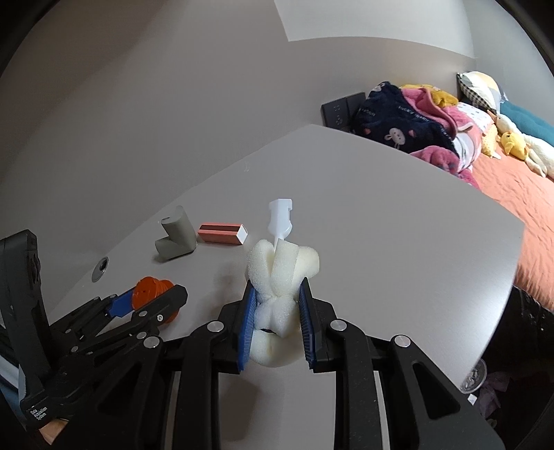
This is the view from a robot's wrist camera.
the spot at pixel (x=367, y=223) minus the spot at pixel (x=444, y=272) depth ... 68 mm
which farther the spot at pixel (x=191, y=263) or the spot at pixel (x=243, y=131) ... The spot at pixel (x=243, y=131)
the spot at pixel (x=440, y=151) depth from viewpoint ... 304 mm
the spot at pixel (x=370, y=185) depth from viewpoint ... 266 mm
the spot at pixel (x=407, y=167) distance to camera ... 270 mm
